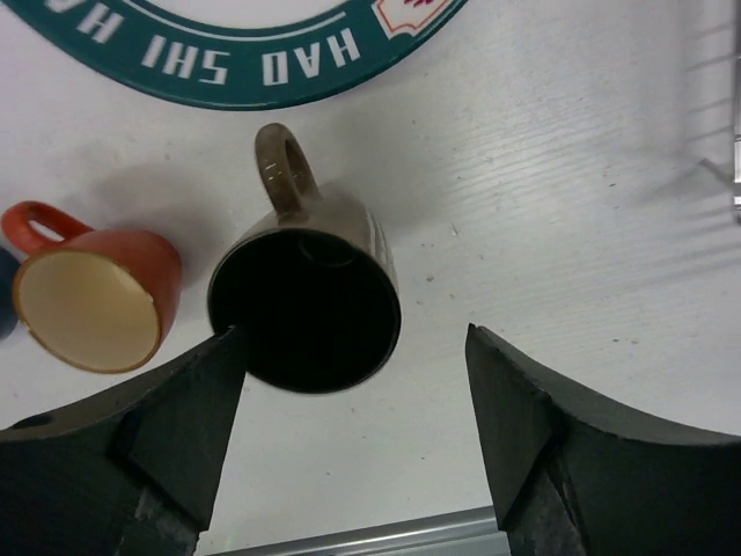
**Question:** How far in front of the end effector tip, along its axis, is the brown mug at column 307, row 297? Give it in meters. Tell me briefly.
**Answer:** The brown mug at column 307, row 297 is 0.052 metres ahead.

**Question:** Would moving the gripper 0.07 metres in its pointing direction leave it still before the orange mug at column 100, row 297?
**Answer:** nope

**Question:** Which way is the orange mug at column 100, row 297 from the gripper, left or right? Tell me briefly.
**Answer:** Left, that's it.

